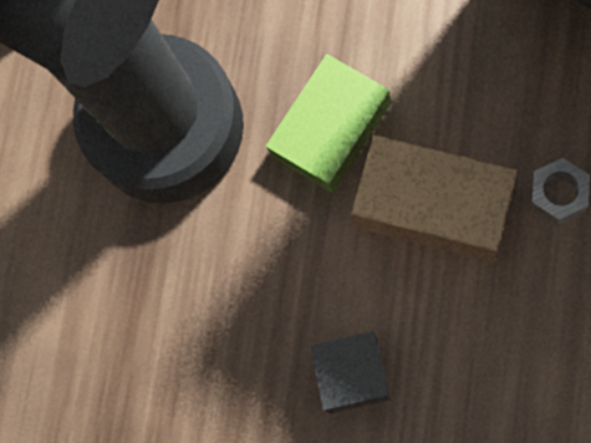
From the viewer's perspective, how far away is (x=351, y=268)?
1.785 feet

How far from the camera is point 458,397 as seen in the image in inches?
20.64

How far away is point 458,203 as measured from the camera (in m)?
0.51

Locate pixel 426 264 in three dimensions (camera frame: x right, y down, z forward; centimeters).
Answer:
(6.1, 2.0, 54.0)

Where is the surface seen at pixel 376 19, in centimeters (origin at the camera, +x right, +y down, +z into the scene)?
(4.0, -10.0, 57.0)

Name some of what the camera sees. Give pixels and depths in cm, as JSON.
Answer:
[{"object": "box", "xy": [433, 198], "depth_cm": 51.6}, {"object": "nut", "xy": [569, 176], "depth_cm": 53.1}, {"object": "block", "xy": [350, 372], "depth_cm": 50.5}]

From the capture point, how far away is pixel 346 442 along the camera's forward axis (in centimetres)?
52.7

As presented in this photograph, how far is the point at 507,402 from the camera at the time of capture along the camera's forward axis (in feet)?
1.71

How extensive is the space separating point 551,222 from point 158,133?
18.5 centimetres

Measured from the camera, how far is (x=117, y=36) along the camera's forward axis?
0.40 metres

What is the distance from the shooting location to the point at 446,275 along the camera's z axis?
537 millimetres

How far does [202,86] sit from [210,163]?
3.6 centimetres

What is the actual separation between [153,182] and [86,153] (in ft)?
0.12

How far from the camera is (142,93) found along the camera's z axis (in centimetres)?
46.8
